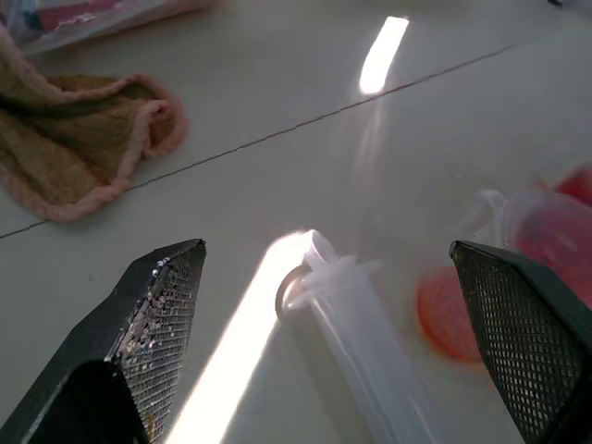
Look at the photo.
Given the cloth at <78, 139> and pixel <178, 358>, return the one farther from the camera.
The cloth at <78, 139>, I'd say.
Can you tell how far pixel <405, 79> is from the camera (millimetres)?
Roughly 372 millimeters.
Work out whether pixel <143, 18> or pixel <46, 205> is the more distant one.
Pixel <143, 18> is deeper.
